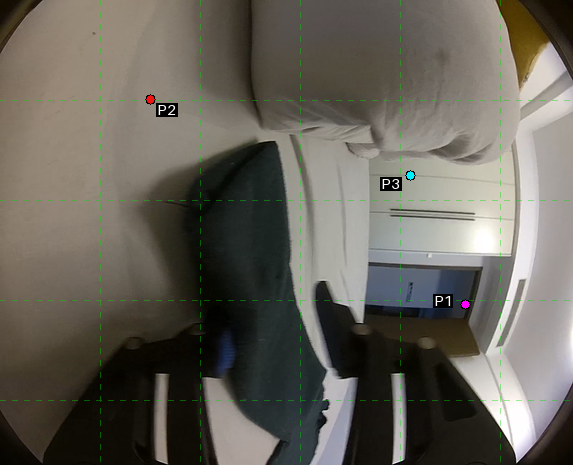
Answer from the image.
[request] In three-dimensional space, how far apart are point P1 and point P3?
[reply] 9.0 ft
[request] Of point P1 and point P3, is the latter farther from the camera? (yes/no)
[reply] no
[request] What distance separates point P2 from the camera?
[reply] 0.3 ft
